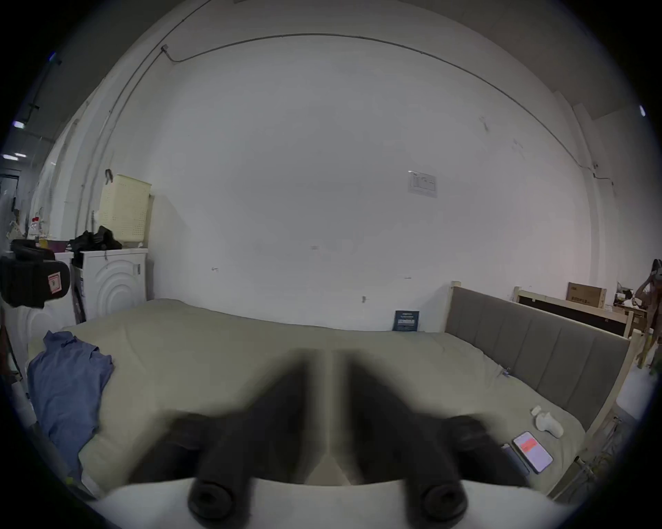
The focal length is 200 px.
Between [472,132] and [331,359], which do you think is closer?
[331,359]

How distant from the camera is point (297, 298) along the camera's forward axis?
1.178 meters

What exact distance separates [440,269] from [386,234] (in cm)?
45.6

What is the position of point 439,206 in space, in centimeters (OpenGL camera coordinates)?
(74.7, 40.1, -118.2)

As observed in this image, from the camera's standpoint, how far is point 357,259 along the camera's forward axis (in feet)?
3.875

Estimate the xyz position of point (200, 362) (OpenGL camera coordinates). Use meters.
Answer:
(-0.471, -0.353, -0.548)

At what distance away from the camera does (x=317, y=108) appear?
1.102 m

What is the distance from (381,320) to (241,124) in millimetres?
1692

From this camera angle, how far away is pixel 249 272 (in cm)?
116.0

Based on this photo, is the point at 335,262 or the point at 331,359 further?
the point at 335,262

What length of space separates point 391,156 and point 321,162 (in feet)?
1.532

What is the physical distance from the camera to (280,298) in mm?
1173

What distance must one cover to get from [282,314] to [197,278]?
0.651 m

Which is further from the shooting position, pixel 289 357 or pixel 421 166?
pixel 421 166

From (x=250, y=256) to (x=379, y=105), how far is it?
4.665 feet

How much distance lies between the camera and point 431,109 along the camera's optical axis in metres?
1.125

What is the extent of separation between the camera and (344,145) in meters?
1.131

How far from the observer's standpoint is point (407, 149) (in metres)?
1.146

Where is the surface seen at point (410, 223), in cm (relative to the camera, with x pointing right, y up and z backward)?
(51.0, 26.6, -118.1)

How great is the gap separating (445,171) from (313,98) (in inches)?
43.52

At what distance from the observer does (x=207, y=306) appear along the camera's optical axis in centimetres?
116.2
